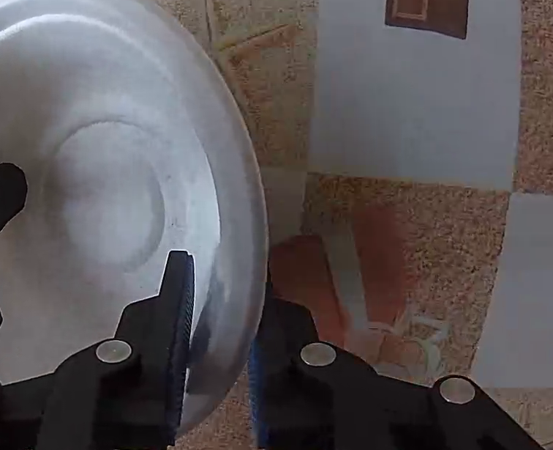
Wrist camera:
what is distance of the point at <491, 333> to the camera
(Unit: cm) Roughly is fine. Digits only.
13
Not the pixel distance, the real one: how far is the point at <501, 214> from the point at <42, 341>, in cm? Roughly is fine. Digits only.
15
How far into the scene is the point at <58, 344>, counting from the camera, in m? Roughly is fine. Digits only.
0.13
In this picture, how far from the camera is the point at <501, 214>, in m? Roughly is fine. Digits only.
0.12
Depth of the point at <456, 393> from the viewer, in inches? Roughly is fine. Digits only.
3
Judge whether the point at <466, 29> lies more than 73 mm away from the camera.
Yes.
